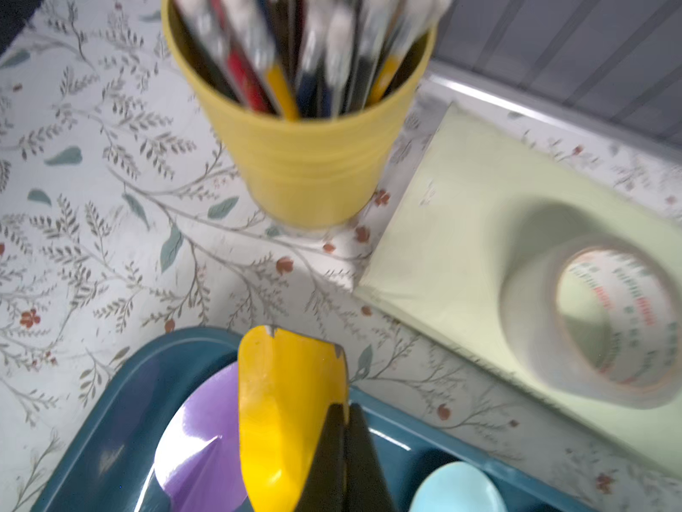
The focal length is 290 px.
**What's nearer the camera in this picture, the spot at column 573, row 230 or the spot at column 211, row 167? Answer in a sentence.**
Looking at the spot at column 573, row 230 and the spot at column 211, row 167, the camera sits closer to the spot at column 573, row 230.

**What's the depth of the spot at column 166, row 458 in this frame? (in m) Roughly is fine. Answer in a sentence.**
The range from the camera to the spot at column 166, row 458 is 0.19 metres.

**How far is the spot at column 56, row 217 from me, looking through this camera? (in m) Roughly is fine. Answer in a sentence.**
In this image, the depth of the spot at column 56, row 217 is roughly 0.25 metres.

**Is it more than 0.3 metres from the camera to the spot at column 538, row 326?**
No

